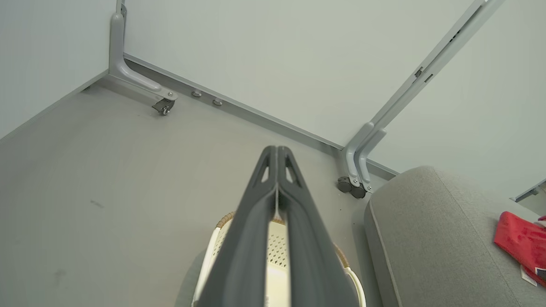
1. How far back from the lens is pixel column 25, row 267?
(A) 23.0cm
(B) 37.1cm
B
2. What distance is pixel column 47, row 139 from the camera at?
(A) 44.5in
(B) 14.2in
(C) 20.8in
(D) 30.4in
C
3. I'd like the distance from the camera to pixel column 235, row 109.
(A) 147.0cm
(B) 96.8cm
B
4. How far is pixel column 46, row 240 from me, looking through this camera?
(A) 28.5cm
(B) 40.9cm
B
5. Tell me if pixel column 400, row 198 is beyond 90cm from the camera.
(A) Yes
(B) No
B
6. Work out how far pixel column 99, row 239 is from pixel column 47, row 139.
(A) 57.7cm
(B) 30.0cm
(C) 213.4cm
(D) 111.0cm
B
